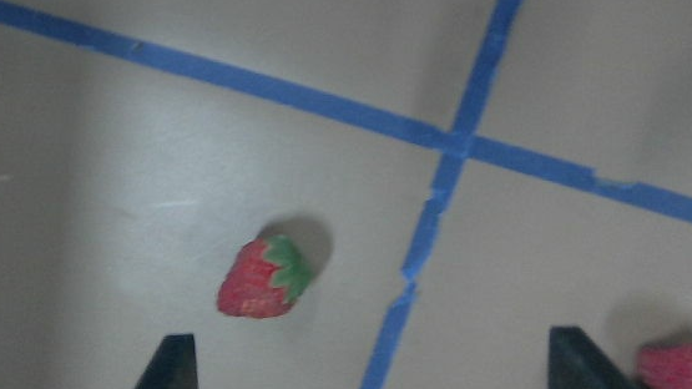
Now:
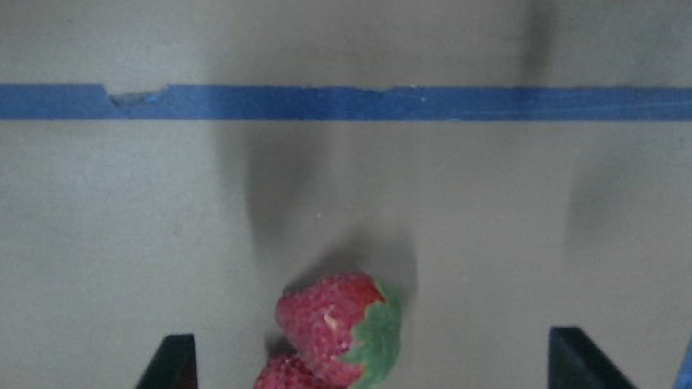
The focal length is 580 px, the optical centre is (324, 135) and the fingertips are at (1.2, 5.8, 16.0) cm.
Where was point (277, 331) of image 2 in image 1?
[634, 371]
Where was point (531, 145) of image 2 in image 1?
out of view
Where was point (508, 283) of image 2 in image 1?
out of view
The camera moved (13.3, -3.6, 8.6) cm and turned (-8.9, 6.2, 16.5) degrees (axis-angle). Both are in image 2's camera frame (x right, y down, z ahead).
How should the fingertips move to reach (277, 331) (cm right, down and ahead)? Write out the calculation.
Match in image 1: (634, 371)
Lens distortion: small
With the camera's turn undone = (634, 371) rotated by (8.9, -6.2, -16.5) degrees = (585, 184)
Shift in x = 585 - 277 = 308 px
Pixels from centre = 585 - 324 = 261 px
Depth = (focal length * move right - pixels from centre * move ahead) / shift = (580 * 13.3 - 261 * 8.6) / 308 = (7714 - 2244.6) / 308 = 5469.4 / 308 = 17.8 cm
Right of the camera = (x - centre x) * depth / focal length = (277 - 324) * 17.8 / 580 = -1.4 cm
Down from the camera = (y - centre y) * depth / focal length = (331 - 135) * 17.8 / 580 = 6.0 cm
From the fingertips = (right, down, depth) - fingertips = (-1.4, 6.0, 17.8) - (1.2, 5.8, 16.0) = (-2.6, 0.2, 1.8) cm
Would the fingertips close on that exact spot? no
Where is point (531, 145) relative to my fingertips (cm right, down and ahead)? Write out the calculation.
Match in image 1: out of view, so can't triangulate
Depth ≈ 16.2 cm
Right of the camera = (x - centre x) * depth / focal length = (531 - 324) * 16.2 / 580 = 5.8 cm
Down from the camera = (y - centre y) * depth / focal length = (145 - 135) * 16.2 / 580 = 0.3 cm
From the fingertips = (right, down, depth) - fingertips = (5.8, 0.3, 16.2) - (1.2, 5.8, 16.0) = (4.6, -5.5, 0.2) cm
Would the fingertips close on that exact spot? no
